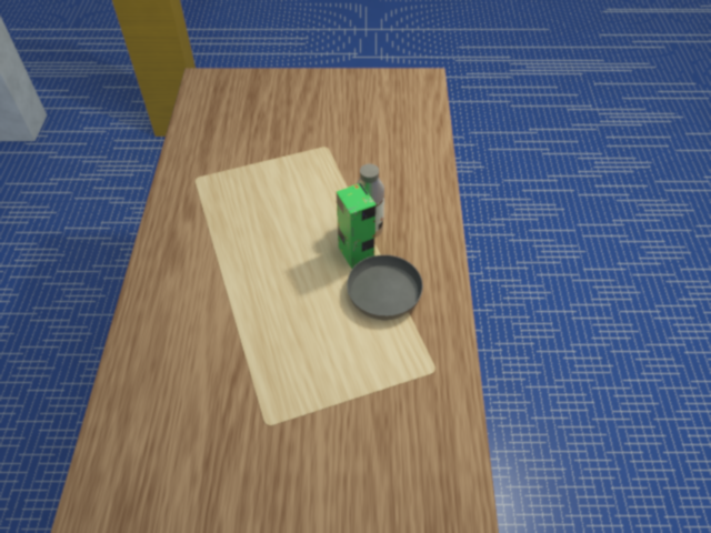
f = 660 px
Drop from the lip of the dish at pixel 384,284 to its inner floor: 0.020 meters
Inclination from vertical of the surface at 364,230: 0°
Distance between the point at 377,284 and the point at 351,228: 0.112 meters
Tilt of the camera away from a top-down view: 38°
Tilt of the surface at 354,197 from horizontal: 0°
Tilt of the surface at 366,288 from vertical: 90°
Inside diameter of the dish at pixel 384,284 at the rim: 0.117 meters
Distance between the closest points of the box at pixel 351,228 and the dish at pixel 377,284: 0.006 meters
